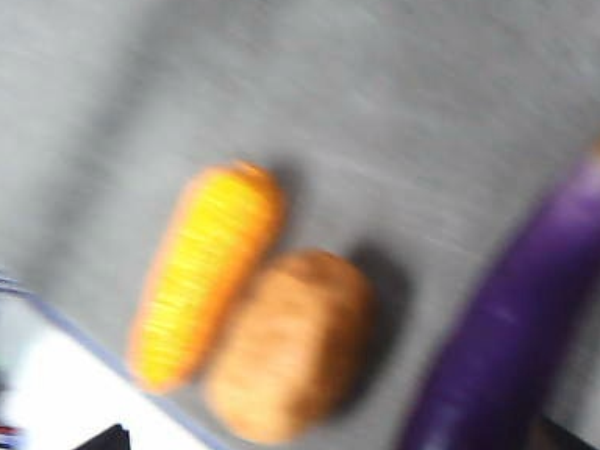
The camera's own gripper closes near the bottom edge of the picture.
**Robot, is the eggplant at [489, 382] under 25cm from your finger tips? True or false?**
True.

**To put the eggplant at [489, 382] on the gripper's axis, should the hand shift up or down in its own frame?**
Down.

